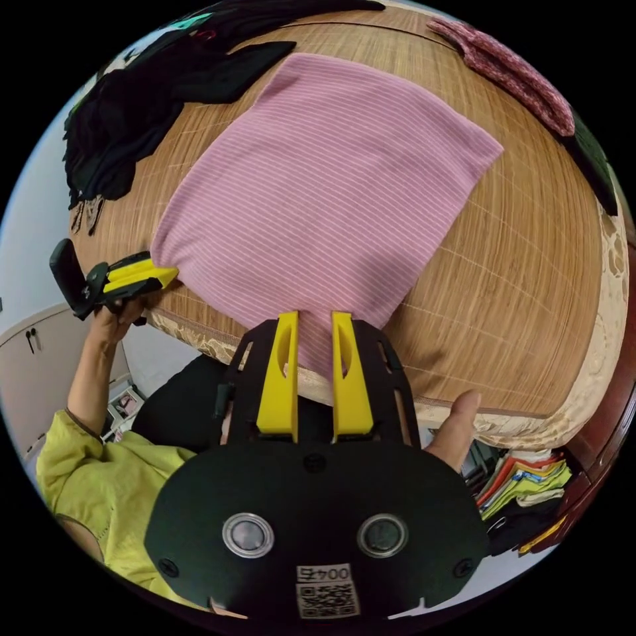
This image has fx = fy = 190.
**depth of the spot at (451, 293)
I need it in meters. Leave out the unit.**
0.225

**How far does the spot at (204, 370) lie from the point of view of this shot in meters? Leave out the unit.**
0.381

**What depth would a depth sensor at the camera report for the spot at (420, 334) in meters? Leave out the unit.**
0.249

